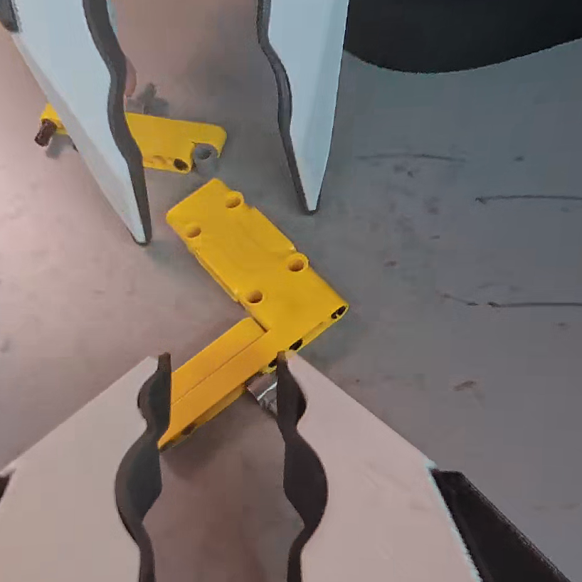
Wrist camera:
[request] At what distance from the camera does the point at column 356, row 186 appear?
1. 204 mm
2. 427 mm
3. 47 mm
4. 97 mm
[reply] 1
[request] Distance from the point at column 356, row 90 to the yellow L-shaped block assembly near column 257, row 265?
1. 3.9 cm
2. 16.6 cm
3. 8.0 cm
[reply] 3
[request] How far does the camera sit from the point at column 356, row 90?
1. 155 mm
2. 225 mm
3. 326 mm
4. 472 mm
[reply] 2
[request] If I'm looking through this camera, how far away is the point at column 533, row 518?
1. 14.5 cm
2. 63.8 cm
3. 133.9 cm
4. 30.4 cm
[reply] 1
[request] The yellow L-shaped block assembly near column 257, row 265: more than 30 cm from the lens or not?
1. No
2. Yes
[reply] 1
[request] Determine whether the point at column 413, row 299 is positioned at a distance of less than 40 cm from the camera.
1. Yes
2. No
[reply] 1
